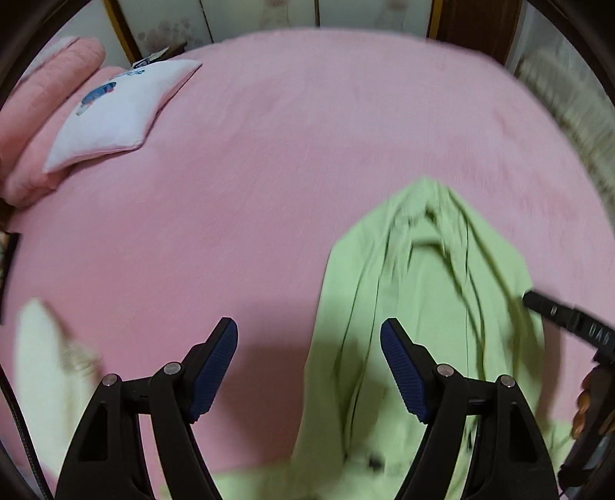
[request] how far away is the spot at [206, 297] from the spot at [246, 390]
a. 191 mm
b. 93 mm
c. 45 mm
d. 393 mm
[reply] b.
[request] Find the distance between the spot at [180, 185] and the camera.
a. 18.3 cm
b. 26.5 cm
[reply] b.
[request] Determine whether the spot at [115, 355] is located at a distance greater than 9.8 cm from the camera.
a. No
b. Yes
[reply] b.
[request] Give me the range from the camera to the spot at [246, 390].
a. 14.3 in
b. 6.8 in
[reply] b.
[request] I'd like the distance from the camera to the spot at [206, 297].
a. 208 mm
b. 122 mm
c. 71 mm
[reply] a.
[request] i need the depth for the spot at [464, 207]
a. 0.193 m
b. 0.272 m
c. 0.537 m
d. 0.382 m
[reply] a.
